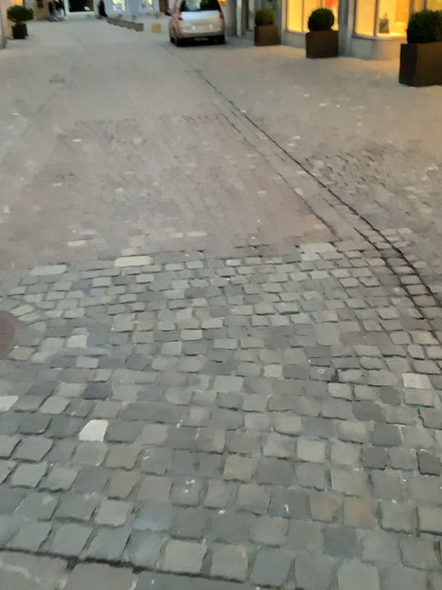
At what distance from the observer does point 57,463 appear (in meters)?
1.90

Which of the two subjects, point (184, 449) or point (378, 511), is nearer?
point (378, 511)

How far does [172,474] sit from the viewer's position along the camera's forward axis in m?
1.85

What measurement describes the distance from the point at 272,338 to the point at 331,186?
238 centimetres

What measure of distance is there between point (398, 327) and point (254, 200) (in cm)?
202

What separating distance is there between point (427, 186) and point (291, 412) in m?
2.98

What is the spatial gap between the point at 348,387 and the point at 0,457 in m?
1.23

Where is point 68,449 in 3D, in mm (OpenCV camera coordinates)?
(-494, 499, 1962)

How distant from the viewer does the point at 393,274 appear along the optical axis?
3195 millimetres

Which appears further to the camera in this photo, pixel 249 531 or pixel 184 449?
pixel 184 449

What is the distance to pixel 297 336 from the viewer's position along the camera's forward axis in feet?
8.57

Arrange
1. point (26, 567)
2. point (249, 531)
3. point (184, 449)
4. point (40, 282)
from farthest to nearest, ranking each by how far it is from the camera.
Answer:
point (40, 282)
point (184, 449)
point (249, 531)
point (26, 567)

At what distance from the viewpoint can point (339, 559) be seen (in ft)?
5.07

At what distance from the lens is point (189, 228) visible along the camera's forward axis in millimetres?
3926

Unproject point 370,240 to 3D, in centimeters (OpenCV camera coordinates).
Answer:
(92, -34, 367)

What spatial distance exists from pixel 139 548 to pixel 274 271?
1.89m

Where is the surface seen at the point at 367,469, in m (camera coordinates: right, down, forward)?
(0.44, 0.53, 1.85)

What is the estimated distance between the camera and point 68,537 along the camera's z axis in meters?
1.64

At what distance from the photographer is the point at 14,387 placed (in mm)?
2308

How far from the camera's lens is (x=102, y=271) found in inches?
130

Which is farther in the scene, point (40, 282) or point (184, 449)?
point (40, 282)

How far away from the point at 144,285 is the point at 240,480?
1.51 m

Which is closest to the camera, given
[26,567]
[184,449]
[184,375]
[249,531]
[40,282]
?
[26,567]
